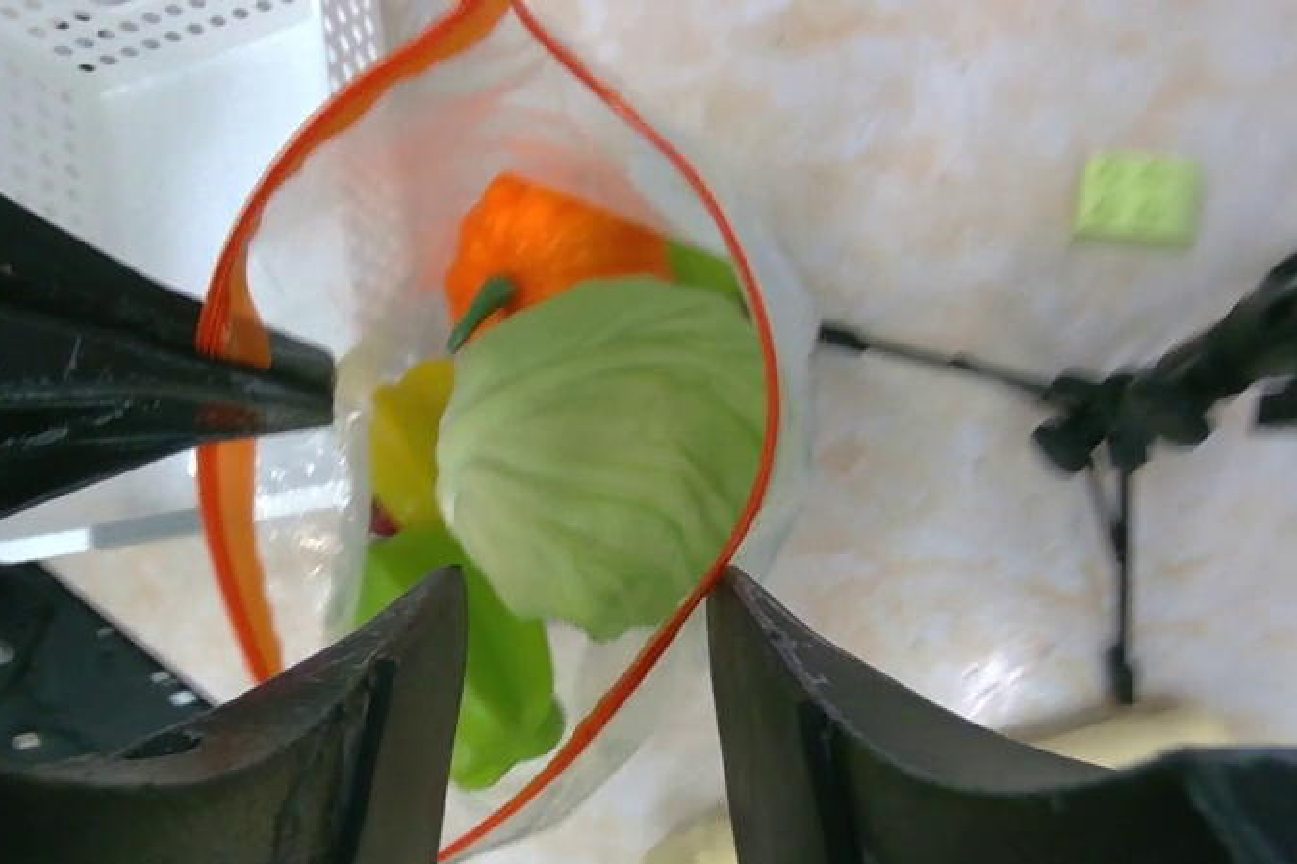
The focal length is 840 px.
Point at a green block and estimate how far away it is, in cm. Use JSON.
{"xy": [1142, 193], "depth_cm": 33.9}
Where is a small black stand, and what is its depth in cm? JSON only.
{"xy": [1178, 405], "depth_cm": 20.9}
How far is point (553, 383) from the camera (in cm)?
19.0
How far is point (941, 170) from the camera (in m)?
0.377
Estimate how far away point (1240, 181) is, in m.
0.347
